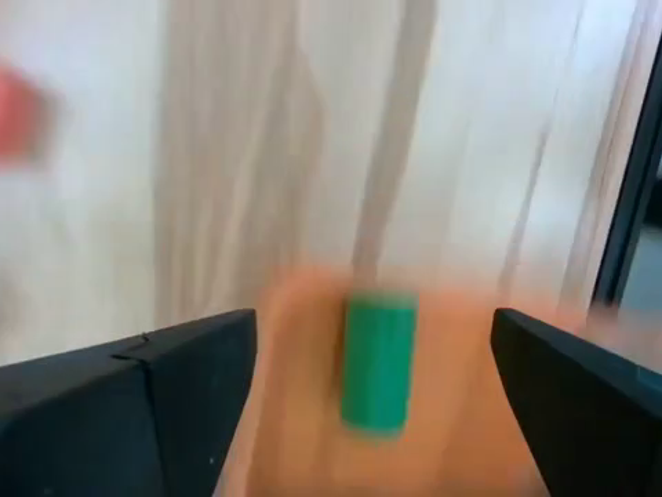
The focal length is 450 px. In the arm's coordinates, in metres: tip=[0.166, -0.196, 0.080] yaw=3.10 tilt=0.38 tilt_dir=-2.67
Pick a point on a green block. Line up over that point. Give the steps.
Green block: pixel (378, 362)
Where the gripper would land: (294, 266)
Offset right in the picture: about 0.034 m
Offset up in the picture: about -0.044 m
Picture right, in the arm's axes = (cos(yaw), sin(yaw)) = (cos(3.10), sin(3.10)) = (-0.999, 0.042)
Picture up, in the arm's axes = (-sin(yaw), cos(yaw)) = (-0.042, -0.999)
Move = offset right * picture right + offset up * picture up = 0.034 * (-0.999, 0.042) + (-0.044) * (-0.042, -0.999) = (-0.032, 0.045) m
Target = tip + move = (0.166, -0.196) + (-0.032, 0.045) = (0.134, -0.151) m
Length of the move = sqrt((-0.032)^2 + 0.045^2) = 0.055 m
Lined up before moving (within 0.02 m)? 0.055 >= 0.02, so no
